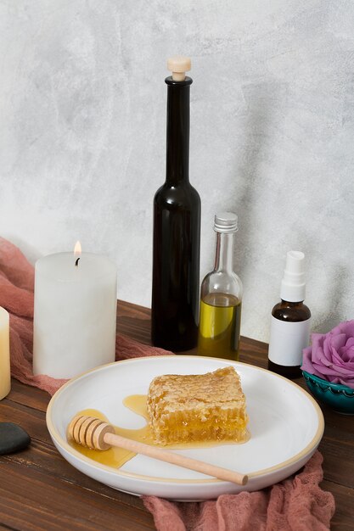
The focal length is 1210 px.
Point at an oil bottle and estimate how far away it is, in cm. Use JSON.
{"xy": [221, 297], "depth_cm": 119.2}
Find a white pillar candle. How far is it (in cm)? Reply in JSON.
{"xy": [74, 314], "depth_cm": 113.7}
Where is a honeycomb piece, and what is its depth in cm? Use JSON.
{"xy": [198, 407], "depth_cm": 103.1}
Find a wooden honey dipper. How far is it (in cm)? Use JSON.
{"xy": [109, 438], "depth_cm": 101.9}
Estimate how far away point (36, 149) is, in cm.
137.5
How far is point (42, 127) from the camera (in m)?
1.363
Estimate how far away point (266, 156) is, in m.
1.213
